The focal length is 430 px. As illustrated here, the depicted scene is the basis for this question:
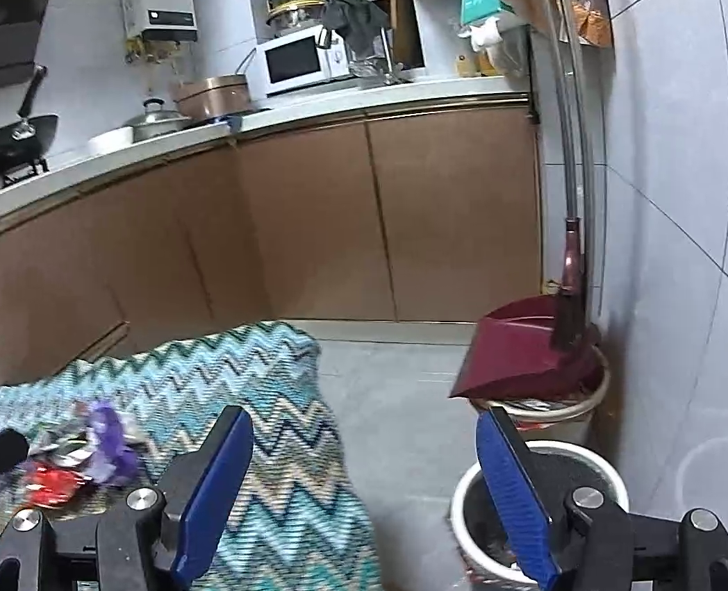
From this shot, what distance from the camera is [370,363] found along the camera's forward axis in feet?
4.42

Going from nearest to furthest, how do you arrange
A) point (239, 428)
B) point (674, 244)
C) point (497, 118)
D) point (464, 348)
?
1. point (239, 428)
2. point (674, 244)
3. point (497, 118)
4. point (464, 348)

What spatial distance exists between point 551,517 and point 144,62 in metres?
2.01

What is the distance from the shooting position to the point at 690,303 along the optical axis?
15.28 inches

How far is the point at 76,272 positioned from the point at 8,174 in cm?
41.0

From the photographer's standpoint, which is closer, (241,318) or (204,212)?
(204,212)

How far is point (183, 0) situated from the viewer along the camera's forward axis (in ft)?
4.75

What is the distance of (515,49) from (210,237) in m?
0.96

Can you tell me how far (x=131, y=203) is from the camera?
0.91 metres

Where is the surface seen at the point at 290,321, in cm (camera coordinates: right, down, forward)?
(-26.6, 9.2, 152.5)

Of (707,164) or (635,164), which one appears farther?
(635,164)

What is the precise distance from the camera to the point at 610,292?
0.83 m

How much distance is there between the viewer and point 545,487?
0.08 m

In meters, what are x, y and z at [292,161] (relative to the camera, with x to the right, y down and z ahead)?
(-0.216, -0.407, 1.244)

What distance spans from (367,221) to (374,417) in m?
0.56

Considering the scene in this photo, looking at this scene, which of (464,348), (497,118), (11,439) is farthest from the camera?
(464,348)

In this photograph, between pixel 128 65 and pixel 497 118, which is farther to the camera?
pixel 128 65

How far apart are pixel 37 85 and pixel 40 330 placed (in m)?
0.53

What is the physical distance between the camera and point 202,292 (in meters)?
1.17

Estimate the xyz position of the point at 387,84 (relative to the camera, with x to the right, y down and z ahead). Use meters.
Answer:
(0.085, -0.759, 1.405)

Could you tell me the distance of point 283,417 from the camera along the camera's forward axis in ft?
1.45

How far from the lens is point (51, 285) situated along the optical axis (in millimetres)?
706

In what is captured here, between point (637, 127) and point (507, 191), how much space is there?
549mm
